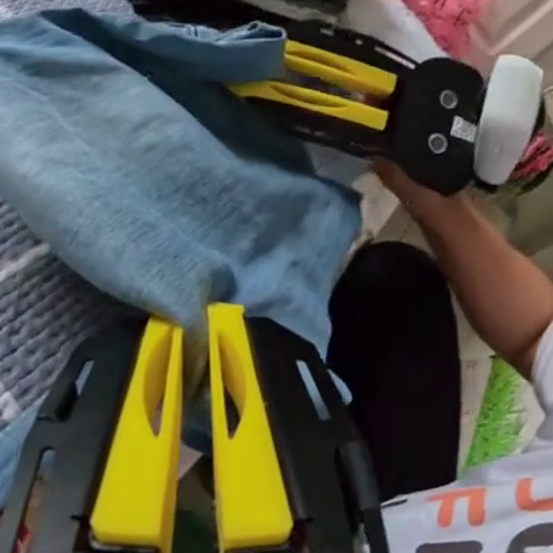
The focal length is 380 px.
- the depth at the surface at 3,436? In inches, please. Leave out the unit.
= 6.2
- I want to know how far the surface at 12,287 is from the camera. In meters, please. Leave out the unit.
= 0.193
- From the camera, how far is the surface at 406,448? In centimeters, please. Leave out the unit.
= 32.4
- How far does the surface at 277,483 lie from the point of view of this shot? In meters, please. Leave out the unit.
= 0.069
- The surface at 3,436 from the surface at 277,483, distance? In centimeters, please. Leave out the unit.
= 17.5
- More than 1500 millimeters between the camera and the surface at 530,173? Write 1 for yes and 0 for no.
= 0
